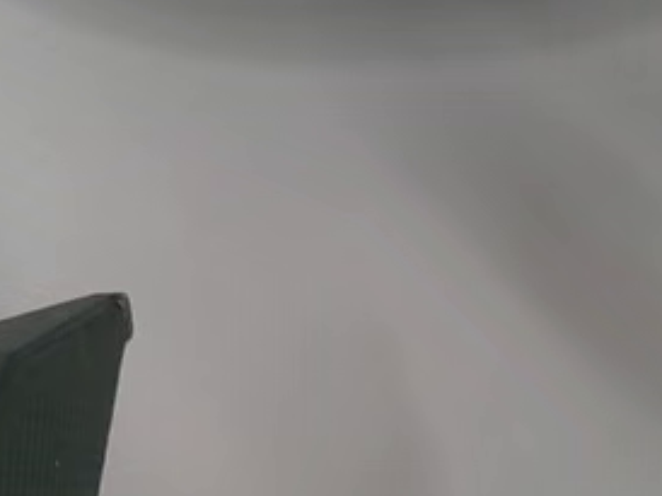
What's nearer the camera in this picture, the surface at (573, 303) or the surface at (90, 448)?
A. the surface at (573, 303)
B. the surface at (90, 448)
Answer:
B
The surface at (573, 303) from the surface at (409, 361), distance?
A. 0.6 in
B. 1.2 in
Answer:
B
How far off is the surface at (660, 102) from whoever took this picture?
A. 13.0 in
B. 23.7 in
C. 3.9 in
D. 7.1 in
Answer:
D
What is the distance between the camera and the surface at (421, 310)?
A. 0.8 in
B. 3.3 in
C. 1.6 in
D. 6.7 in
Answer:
D
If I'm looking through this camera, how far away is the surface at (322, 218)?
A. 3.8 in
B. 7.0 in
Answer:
B
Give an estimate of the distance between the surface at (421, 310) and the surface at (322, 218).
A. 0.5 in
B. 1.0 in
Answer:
B
